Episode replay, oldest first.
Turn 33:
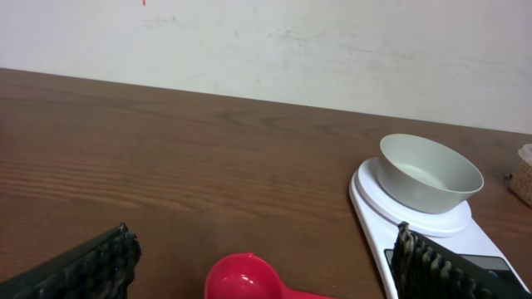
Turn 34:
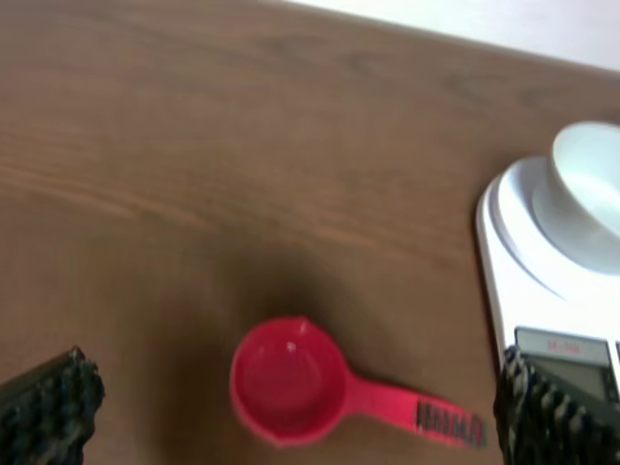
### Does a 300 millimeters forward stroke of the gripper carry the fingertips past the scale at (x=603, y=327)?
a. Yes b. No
a. Yes

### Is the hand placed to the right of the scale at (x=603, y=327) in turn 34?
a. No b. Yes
a. No

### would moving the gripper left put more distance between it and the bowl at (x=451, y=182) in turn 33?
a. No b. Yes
b. Yes

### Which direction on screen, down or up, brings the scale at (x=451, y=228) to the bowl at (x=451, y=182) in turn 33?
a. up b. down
a. up

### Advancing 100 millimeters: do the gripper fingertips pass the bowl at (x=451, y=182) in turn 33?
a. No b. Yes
a. No

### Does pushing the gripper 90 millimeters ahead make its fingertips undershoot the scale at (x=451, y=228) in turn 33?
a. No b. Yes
b. Yes

